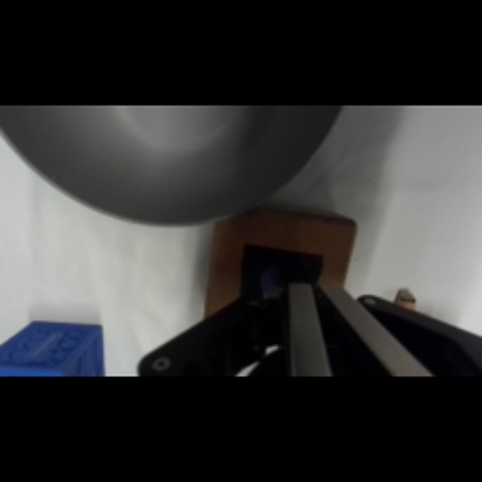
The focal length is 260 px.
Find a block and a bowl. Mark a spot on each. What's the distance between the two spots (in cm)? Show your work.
Block: at (282, 248), depth: about 16.6 cm
Bowl: at (173, 162), depth: about 17.9 cm
Difference across the image: about 9.4 cm
Depth difference = 17.9 - 16.6 = 1.3 cm
Straight-line distance = sqrt(difference across the image^2 + depth difference^2) = sqrt(9.4^2 + 1.3^2) = 9.5 cm
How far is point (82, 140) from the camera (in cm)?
15.4
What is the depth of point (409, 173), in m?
0.193
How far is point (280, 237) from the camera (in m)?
0.164
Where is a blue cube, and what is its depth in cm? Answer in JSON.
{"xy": [48, 349], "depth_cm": 18.6}
